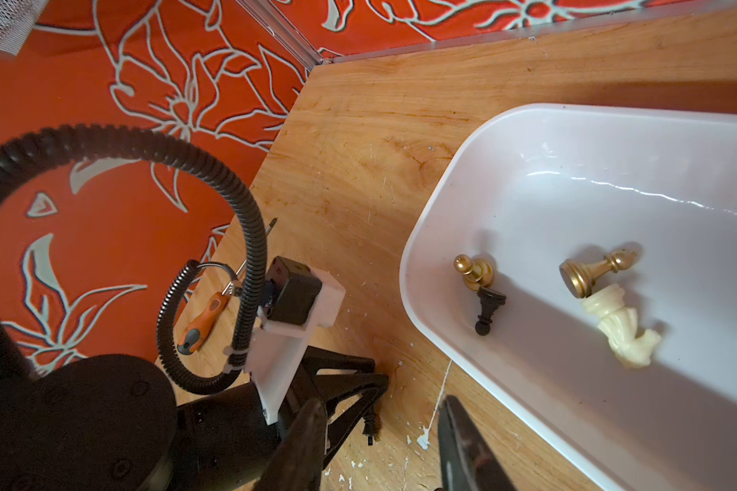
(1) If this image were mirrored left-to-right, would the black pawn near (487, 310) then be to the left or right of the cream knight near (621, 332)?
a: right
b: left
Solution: a
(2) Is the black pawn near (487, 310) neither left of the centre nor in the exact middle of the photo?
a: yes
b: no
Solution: a
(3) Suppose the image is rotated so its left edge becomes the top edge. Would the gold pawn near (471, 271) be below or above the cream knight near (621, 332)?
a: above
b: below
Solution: a
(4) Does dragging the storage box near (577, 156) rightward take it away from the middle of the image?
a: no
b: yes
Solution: b
